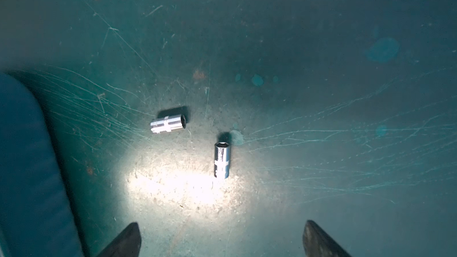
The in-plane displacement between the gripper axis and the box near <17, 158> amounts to 147 millimeters to the left and 8 millimeters up.
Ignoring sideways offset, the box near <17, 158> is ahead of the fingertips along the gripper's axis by 54 millimeters.
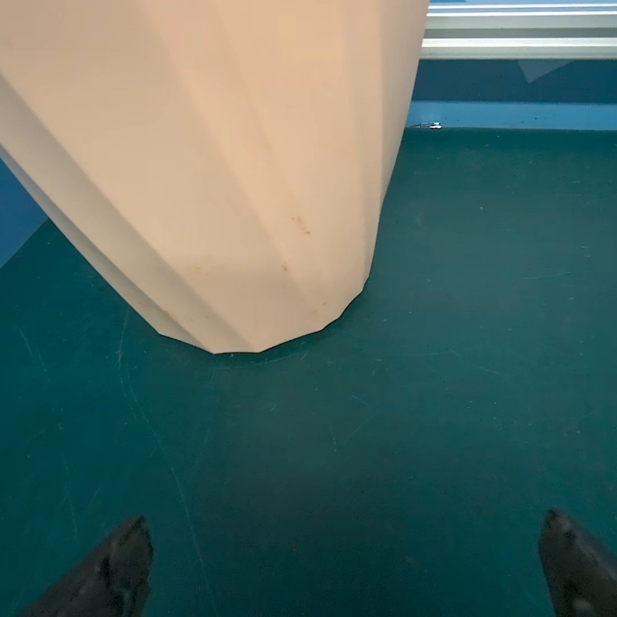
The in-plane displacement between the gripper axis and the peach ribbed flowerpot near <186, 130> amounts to 44 millimeters to the left and 74 millimeters up.
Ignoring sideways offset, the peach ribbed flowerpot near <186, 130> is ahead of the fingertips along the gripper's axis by 51 millimeters.
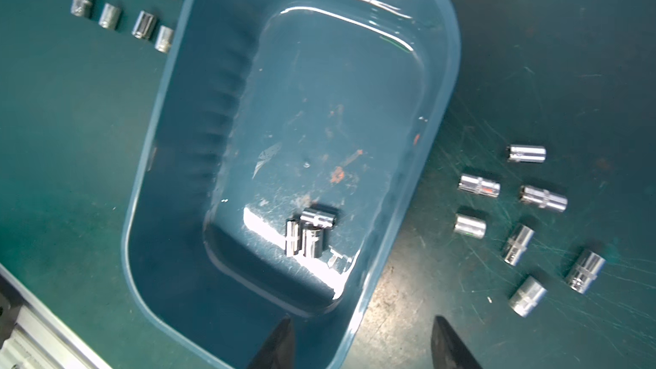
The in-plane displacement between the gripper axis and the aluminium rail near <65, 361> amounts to 307 millimeters to the left and 205 millimeters down.
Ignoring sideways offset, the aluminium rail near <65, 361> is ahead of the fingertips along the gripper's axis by 126 millimeters.
